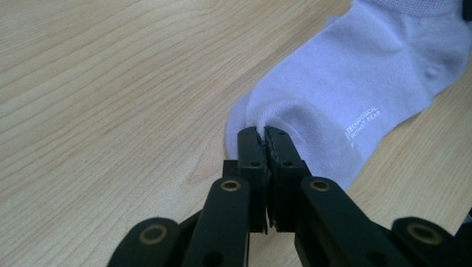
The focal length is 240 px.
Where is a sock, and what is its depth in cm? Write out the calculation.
Location: (367, 72)
Edge pixels: (307, 41), (392, 127)
Apparent span = √((392 − 307)² + (127 − 41)²) = 121 px
Physical span ≈ 8.2 cm
Distance = focal length × physical span ÷ apparent span = 240 × 8.2 ÷ 121 = 16.3 cm
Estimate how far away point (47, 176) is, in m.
0.133
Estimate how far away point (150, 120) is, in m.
0.151
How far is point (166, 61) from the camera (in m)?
0.168
